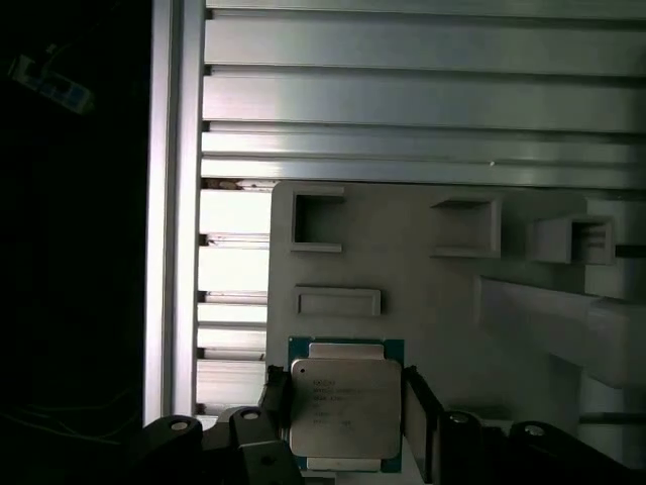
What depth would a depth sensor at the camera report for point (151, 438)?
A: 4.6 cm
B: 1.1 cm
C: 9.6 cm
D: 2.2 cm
C: 9.6 cm

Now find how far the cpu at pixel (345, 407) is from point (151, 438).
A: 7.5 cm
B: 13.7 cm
A: 7.5 cm

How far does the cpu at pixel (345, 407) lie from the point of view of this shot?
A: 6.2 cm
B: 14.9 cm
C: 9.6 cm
B: 14.9 cm

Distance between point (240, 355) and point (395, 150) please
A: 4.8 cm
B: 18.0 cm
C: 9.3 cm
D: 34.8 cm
B: 18.0 cm

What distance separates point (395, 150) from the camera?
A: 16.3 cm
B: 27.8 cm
B: 27.8 cm

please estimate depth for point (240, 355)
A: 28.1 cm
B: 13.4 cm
A: 28.1 cm

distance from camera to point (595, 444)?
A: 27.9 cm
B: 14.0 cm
A: 27.9 cm

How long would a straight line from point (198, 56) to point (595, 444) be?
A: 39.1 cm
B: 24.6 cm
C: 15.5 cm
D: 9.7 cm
A: 39.1 cm

